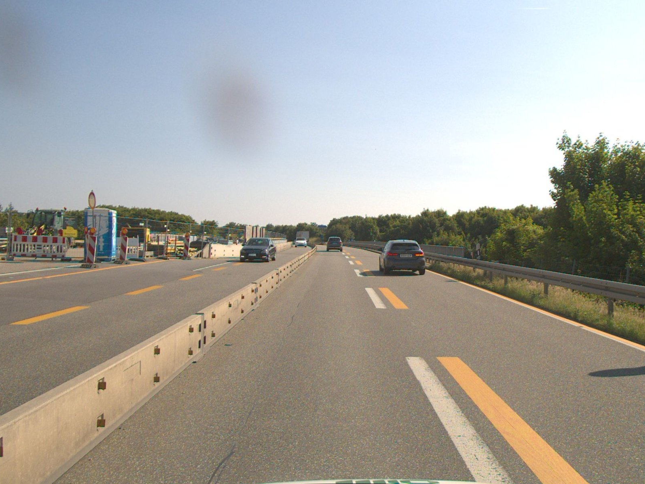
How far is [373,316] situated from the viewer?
13.0m

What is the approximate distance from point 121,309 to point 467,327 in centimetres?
723

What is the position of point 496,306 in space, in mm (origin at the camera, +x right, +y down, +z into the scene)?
(4050, 1435, 15029)

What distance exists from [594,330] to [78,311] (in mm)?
10004

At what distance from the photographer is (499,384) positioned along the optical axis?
22.7ft

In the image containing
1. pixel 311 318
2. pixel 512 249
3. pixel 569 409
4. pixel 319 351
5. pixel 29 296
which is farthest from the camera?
pixel 512 249

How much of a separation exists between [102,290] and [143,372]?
42.4ft

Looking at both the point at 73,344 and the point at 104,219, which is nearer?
the point at 73,344

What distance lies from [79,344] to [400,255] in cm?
1868

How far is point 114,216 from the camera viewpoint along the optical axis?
30.2m

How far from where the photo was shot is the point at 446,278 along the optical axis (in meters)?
25.0

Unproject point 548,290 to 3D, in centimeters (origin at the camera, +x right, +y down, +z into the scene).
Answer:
(593, 121, 1686)

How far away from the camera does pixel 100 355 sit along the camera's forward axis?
8.71 m

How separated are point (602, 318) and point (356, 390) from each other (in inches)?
307

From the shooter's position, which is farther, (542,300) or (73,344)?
(542,300)

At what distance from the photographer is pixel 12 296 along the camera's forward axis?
1552 centimetres

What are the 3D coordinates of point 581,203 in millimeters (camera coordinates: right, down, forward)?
(9783, -1398, 24170)

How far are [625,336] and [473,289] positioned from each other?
366 inches

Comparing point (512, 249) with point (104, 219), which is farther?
point (512, 249)

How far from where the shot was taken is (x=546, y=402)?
6.20 m

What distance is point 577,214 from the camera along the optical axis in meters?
23.7

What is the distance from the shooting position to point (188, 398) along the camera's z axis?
20.8 ft

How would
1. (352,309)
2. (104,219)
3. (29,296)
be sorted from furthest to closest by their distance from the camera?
(104,219) → (29,296) → (352,309)
